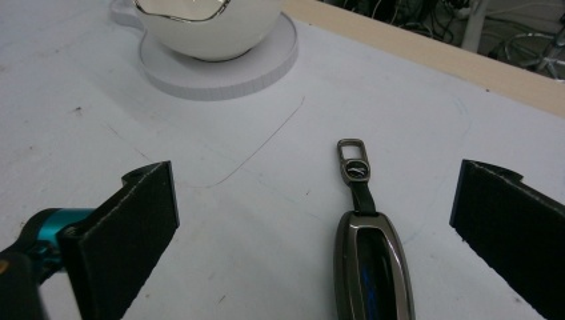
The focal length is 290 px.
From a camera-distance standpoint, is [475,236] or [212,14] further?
[212,14]

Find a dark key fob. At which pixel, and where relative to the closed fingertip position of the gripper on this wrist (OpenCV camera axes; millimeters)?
(372, 262), offset (43, 53, 55)

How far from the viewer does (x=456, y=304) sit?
0.16m

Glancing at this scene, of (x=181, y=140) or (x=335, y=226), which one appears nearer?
(x=335, y=226)

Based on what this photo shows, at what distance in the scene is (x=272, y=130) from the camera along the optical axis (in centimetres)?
24.5

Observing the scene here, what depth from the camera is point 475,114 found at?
251 mm

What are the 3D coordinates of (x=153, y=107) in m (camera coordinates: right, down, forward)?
(-0.117, -0.048, 0.264)

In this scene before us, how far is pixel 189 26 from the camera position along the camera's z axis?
22.3cm

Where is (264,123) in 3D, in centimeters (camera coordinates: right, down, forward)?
(-1.5, -3.1, 24.9)

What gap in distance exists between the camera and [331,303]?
6.51 inches

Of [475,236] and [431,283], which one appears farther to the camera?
[431,283]

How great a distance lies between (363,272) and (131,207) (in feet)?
0.44

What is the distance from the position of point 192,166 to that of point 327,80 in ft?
0.49

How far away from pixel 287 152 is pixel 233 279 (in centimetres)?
10.1

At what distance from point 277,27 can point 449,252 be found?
267mm

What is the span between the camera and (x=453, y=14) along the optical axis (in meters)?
1.58

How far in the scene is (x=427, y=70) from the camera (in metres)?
0.29

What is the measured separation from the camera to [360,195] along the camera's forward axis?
0.20 m
